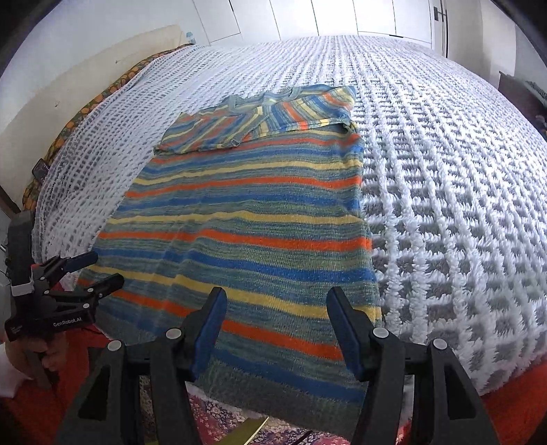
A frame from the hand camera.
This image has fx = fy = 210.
(1) Say which is nearer to the lens: the surface at (198, 359) or the surface at (449, 300). Use a full sentence.
Solution: Between the surface at (198, 359) and the surface at (449, 300), the one closer to the camera is the surface at (198, 359).
(2) So how far is the surface at (288, 215) from the surface at (449, 300)? Use a full sentence.
Solution: Measured in 3D, the distance from the surface at (288, 215) to the surface at (449, 300) is 16 centimetres.
(3) What distance separates the surface at (257, 336) from the camera? Use a full sentence.
Solution: The image puts the surface at (257, 336) at a depth of 13 centimetres.
